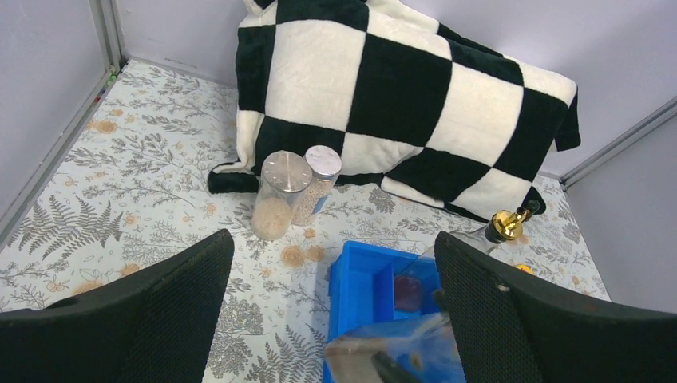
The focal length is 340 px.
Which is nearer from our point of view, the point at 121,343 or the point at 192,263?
the point at 121,343

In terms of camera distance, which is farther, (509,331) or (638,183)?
(638,183)

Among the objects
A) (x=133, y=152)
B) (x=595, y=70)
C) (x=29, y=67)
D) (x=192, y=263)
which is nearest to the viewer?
(x=192, y=263)

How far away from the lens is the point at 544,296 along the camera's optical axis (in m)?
0.08

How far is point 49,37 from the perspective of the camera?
508mm

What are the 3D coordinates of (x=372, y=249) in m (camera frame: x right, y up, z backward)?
(0.049, -0.083, -0.525)

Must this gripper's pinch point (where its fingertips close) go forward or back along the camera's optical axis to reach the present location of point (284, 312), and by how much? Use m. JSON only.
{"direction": "forward", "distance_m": 0.363}

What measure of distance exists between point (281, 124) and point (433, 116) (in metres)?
0.25

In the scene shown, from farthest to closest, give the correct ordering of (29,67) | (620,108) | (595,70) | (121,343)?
(620,108)
(595,70)
(29,67)
(121,343)

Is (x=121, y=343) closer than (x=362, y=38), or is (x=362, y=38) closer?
(x=121, y=343)

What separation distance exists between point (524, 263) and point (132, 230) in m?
0.74

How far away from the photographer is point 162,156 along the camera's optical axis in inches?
23.22

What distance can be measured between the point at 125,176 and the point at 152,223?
9.8cm

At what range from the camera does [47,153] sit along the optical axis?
1.802 ft

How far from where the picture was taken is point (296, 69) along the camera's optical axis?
1.765ft

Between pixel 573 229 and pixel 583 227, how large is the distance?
105 millimetres

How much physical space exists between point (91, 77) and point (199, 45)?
0.21 m

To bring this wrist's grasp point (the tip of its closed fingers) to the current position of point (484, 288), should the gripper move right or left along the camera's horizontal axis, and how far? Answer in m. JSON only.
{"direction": "right", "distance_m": 0.045}

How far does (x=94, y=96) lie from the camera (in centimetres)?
63.7

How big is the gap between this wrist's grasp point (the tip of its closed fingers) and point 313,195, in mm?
382

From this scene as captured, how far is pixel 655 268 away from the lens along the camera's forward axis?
0.76 m

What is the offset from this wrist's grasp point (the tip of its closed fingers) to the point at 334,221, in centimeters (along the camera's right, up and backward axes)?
(-0.9, -2.9, -48.4)

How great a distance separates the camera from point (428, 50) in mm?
563

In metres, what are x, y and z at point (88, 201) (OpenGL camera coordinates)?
(-0.376, -0.009, -0.506)

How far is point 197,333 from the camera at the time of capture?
0.11 meters

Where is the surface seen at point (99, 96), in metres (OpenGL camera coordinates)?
(-0.450, 0.184, -0.635)

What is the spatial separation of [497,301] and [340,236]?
530 millimetres
